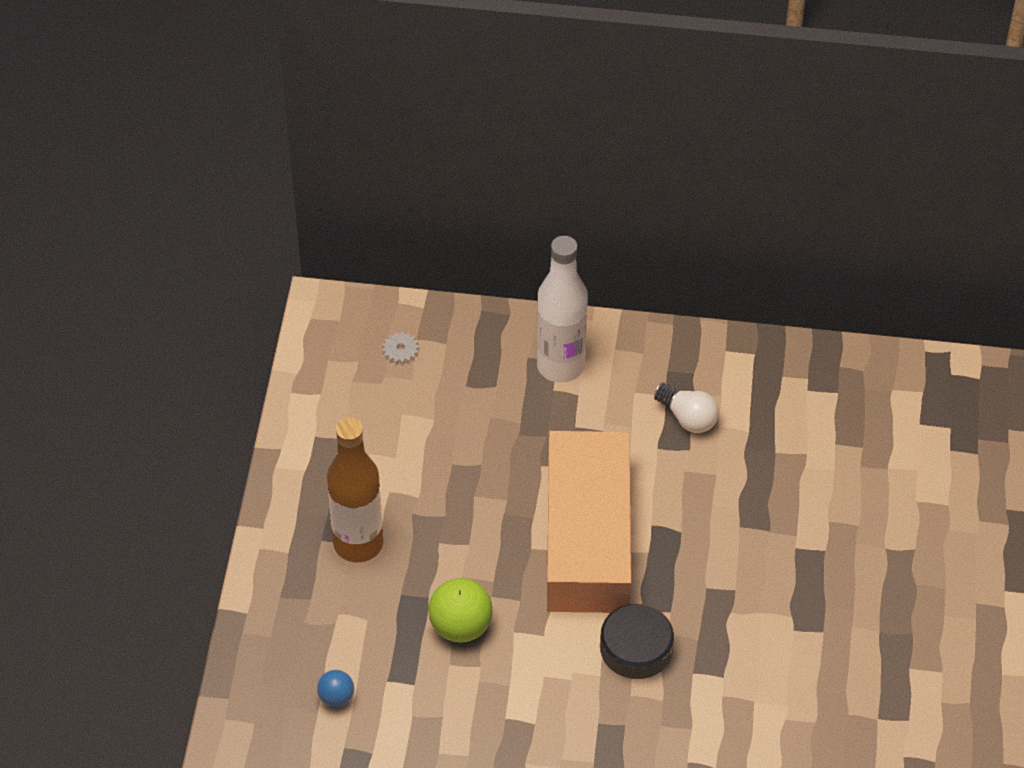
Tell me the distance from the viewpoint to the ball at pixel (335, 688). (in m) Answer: 3.03
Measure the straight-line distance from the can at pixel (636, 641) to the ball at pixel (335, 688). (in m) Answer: 0.35
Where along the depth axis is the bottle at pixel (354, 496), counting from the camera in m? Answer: 3.07
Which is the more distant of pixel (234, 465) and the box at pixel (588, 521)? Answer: pixel (234, 465)
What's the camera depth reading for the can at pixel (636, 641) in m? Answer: 3.08
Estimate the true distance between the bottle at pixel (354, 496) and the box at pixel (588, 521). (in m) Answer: 0.28
